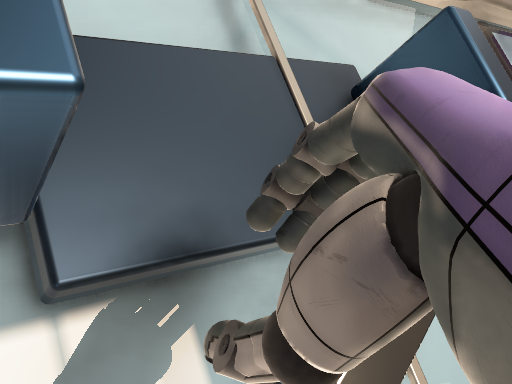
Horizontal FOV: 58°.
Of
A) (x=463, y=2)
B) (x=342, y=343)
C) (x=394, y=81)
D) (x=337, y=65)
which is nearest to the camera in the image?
(x=342, y=343)

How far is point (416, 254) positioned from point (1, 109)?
4.21 inches

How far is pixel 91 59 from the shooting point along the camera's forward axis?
9.98 inches

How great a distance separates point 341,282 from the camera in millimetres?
92

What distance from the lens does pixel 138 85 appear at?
0.864 feet

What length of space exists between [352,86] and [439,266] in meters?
0.332

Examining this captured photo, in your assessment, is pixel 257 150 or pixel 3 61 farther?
pixel 257 150

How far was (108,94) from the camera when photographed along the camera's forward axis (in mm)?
249

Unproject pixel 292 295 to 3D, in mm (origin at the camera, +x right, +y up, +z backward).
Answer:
(8, -23, -103)

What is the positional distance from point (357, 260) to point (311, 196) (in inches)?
4.31

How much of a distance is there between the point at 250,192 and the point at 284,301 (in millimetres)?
169

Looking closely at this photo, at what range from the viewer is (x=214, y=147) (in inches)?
10.78

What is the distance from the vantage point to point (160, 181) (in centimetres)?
24.3

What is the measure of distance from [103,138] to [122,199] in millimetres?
35

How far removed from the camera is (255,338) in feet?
0.417

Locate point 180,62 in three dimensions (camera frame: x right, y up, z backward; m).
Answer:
(-0.047, 0.081, -0.289)

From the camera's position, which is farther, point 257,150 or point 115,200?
point 257,150

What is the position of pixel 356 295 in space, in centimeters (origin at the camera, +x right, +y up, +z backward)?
(2.0, -2.0, -9.1)

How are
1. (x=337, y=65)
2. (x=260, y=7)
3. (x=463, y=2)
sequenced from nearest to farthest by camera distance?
(x=260, y=7), (x=337, y=65), (x=463, y=2)

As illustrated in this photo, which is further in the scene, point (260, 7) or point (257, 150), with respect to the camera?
point (260, 7)

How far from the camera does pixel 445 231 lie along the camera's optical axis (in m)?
0.071

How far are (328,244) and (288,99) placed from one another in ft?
0.818

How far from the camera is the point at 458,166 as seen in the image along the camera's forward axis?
7.6cm
